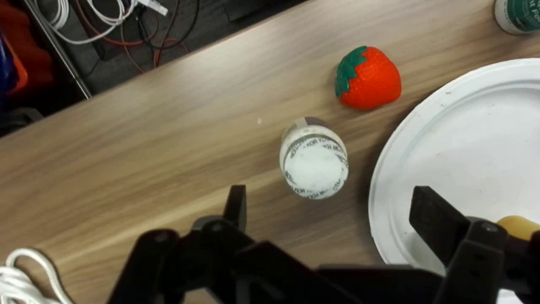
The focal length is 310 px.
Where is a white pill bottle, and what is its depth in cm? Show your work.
Pixel: (316, 166)
Edge pixels: (287, 182), (339, 136)
Size in pixels = √((339 - 287)² + (182 - 136)²) = 69 px
Physical size ≈ 4.4 cm
Depth = focal length · physical size / size in pixels = 310 · 4.4 / 69 = 19.8 cm
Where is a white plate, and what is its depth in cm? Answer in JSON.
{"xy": [476, 139], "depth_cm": 26.1}
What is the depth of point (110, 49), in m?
1.320
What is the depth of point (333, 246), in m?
0.292
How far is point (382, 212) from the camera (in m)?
0.259
